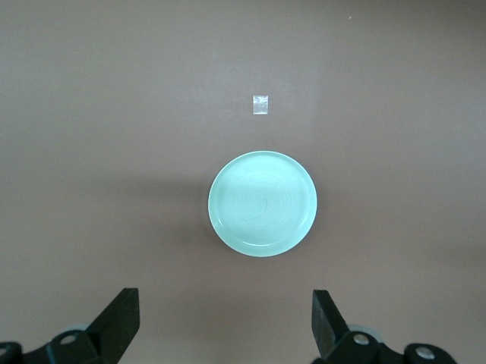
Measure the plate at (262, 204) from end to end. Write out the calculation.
Physical size ≈ 18.4 cm
Endpoints: (208, 203), (316, 203)
Apparent size = 316 - 208 = 108 px
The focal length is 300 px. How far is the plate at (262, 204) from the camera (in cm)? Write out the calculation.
Depth = focal length · physical size / apparent size = 300 · 18.4 / 108 = 51.1 cm
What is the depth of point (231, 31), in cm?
46.2
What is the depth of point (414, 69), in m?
0.486
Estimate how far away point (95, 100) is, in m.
0.470
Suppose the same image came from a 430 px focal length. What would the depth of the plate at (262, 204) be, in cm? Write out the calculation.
Depth = focal length · physical size / apparent size = 430 · 18.4 / 108 = 73.3 cm
